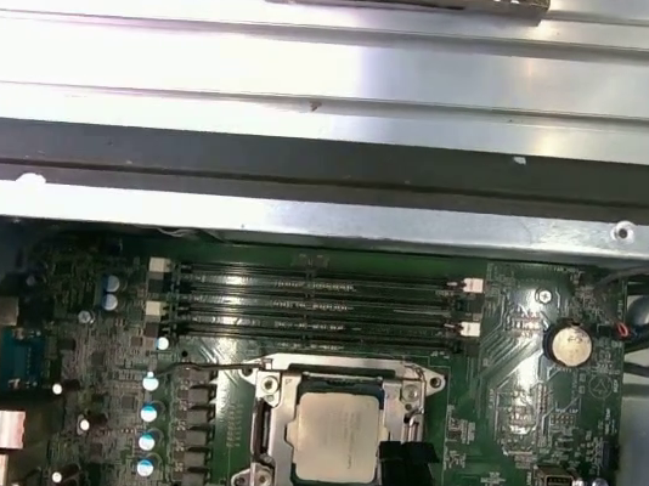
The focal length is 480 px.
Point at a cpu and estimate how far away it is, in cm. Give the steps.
Position in the image: (336, 434)
Edges: (285, 434), (379, 440)
Apparent size = sqrt((379 - 285)^2 + (440 - 434)^2) = 94 px
Real size ≈ 4.6 cm
Depth = focal length * real size / apparent size = 480 * 4.6 / 94 = 23.5 cm
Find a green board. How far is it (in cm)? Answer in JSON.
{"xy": [521, 382], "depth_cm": 24.7}
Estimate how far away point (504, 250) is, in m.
0.10
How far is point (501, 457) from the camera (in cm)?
24.6
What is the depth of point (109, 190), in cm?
9.3
